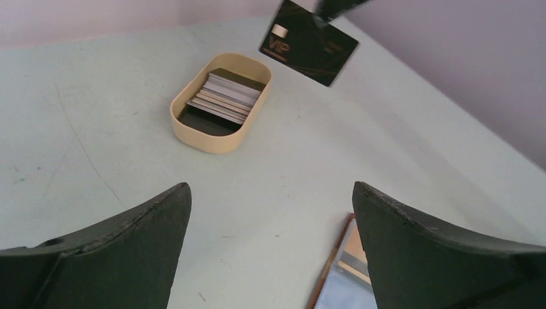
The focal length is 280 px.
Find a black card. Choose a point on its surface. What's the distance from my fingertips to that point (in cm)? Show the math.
Where the fingertips would meet: pixel (271, 188), depth ≈ 14.9 cm
Black card: pixel (313, 48), depth ≈ 26.9 cm
Forward = object depth − fingertip depth = 26.9 − 14.9 = 12.0 cm
Right of the fingertips ≈ 4.0 cm
Down from the fingertips ≈ -12.2 cm
Distance = √(forward² + right² + down²) = √(12.0² + 4.0² + (-12.2)²) = 17.6 cm
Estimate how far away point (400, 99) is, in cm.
56.2
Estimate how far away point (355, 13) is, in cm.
78.1
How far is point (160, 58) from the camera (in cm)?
47.8
